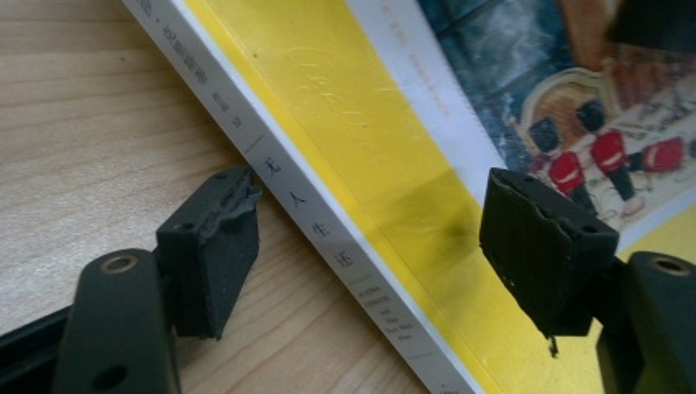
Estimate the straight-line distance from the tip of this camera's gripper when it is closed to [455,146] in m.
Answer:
0.038

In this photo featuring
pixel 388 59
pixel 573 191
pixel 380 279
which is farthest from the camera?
pixel 573 191

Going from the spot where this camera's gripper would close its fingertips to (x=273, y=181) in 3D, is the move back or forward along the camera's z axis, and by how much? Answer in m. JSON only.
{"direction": "back", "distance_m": 0.023}

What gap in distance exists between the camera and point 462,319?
0.336 ft

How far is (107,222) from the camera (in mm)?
86

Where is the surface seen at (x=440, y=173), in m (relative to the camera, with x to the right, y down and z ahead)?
(0.029, -0.007, 0.111)

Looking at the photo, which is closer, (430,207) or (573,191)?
(430,207)

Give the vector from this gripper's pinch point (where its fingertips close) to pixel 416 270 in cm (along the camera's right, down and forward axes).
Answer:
(1.0, 1.3, -1.1)

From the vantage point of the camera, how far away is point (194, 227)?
6.3 centimetres

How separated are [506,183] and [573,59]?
0.067 m

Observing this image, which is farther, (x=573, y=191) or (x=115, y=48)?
(x=573, y=191)

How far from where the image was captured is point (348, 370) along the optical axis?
0.104 meters

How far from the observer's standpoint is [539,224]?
76 millimetres

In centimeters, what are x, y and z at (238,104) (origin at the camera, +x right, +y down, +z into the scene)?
(-2.6, -2.2, 8.5)

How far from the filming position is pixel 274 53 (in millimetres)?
95

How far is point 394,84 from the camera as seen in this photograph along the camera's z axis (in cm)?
10.8

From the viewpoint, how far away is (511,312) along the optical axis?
109mm

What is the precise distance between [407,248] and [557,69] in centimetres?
8.3

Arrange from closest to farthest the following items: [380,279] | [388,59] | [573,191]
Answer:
[380,279]
[388,59]
[573,191]

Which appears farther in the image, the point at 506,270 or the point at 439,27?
the point at 439,27

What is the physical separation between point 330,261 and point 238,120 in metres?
0.046

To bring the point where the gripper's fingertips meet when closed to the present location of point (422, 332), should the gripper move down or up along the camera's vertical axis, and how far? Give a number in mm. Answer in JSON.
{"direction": "down", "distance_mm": 28}

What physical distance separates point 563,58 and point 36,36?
162mm

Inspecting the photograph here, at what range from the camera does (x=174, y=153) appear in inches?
4.12

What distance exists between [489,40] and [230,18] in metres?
0.084

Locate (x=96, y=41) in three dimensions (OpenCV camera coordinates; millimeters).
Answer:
(-76, -47, 106)

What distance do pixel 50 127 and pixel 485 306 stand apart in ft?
0.417
